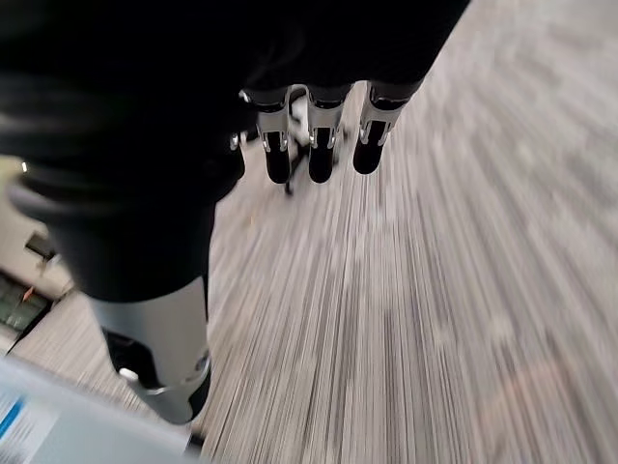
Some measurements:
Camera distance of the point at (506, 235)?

about 64.7 centimeters

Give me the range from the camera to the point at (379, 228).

about 95.6 centimeters

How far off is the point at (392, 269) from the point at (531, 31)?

about 102.6 centimeters

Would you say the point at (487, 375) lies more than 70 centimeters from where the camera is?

no

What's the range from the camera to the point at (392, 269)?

about 81.2 centimeters

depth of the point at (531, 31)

about 105.5 centimeters

